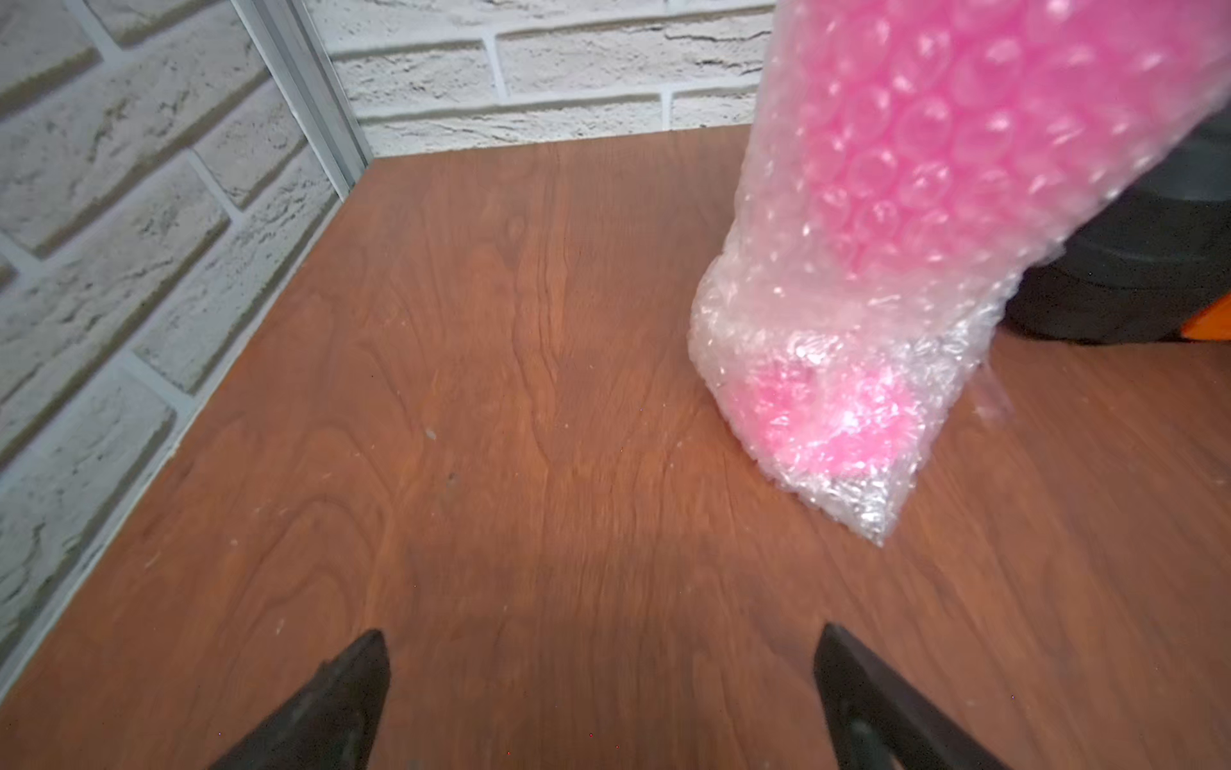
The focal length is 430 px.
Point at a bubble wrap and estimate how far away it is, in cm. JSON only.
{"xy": [955, 124], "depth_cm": 7.9}
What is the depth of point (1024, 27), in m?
0.068
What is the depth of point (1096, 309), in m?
0.171
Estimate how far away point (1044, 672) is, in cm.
12.8
